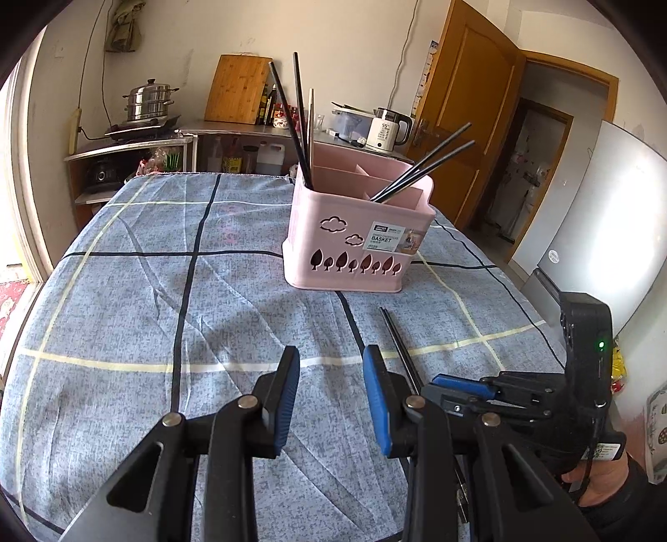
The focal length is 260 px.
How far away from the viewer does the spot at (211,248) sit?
approx. 29.0cm
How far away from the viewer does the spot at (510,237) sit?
approx. 327.3cm
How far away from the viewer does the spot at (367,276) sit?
approx. 29.4cm
